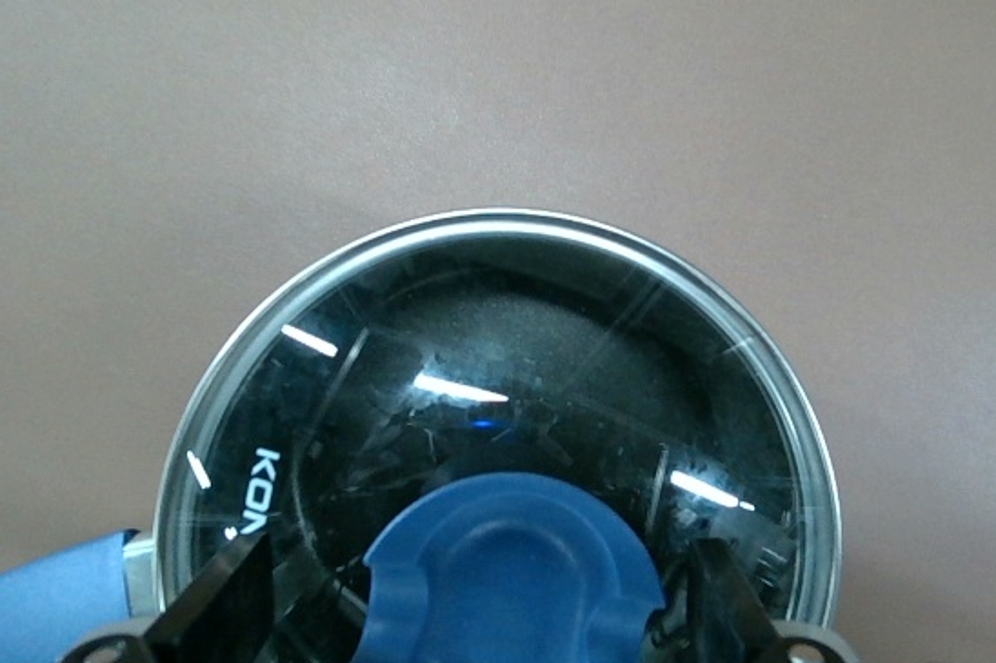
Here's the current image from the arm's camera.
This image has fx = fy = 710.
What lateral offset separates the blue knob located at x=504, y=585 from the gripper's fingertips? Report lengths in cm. 0.6 to the right
